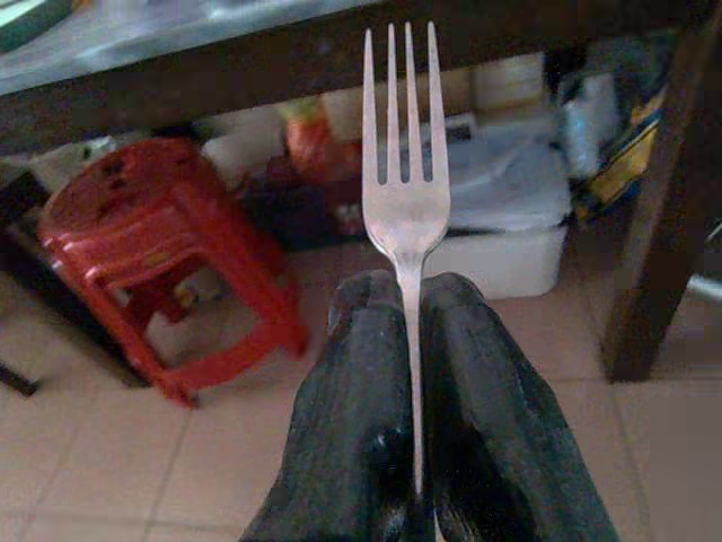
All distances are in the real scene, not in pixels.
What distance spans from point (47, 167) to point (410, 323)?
3.496 feet

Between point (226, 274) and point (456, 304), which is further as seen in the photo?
point (226, 274)

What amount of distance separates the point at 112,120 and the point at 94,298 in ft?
1.322

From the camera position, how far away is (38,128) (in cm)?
49.4

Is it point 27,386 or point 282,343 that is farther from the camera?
point 27,386

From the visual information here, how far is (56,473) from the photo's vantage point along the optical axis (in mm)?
973

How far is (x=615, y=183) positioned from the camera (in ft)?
2.796

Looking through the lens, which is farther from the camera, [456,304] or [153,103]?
[153,103]

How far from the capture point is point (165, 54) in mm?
396

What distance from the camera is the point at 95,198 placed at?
2.550 ft

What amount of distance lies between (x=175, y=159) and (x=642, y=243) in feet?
2.396

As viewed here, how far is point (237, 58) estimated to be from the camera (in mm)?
397

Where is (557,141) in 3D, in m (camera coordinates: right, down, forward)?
(0.383, -0.239, 0.875)

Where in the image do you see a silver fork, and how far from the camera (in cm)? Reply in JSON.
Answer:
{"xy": [405, 191], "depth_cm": 11.2}

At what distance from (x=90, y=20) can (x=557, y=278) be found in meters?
0.911

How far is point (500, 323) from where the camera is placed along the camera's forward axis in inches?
3.00

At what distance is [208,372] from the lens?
0.923 meters

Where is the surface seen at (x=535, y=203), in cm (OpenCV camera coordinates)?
(30.6, -10.7, 79.3)
